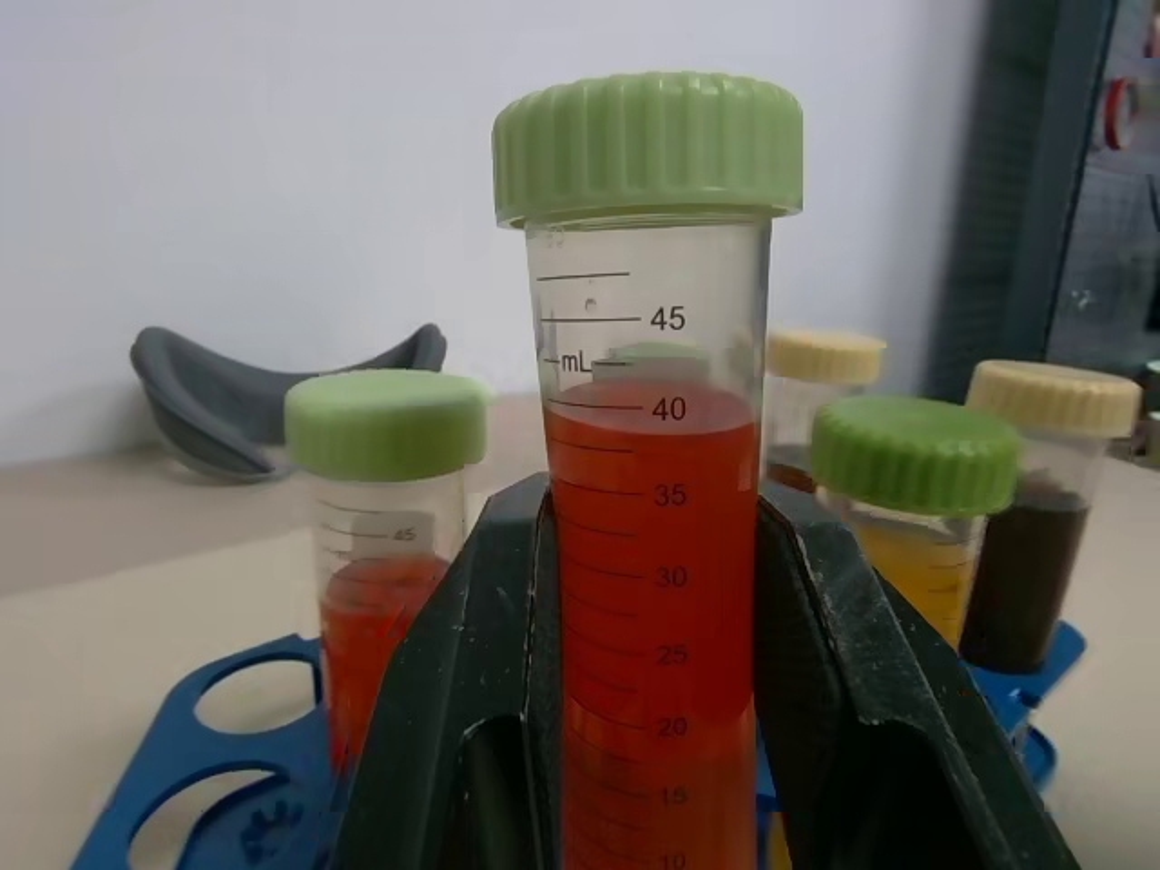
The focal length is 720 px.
What's the minimum gripper opening that fits around the green cap located at [649, 144]?
1.2 cm
What is the distance between the camera and the green cap located at [649, 144]?
6.4 cm
Roughly how long would you say the green cap located at [649, 144] is?
3.1 cm
